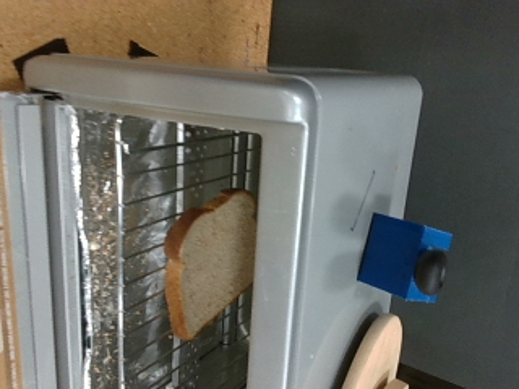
Query: Check whether the width of the black knob is under 3 cm.
A. Yes B. No
Result: A. Yes
Query: Length of the black knob (longest side)?
A. 3.4 cm B. 5.1 cm C. 2.3 cm D. 7.7 cm
Result: C. 2.3 cm
Query: How far is it from the black knob near [432, 268] over to the brown crust near [177, 234]?
A. 8.6 cm B. 65.3 cm C. 16.9 cm D. 33.2 cm
Result: C. 16.9 cm
Query: Which one is farther, camera-wise: the brown crust or the black knob?
A. the black knob B. the brown crust
Result: B. the brown crust
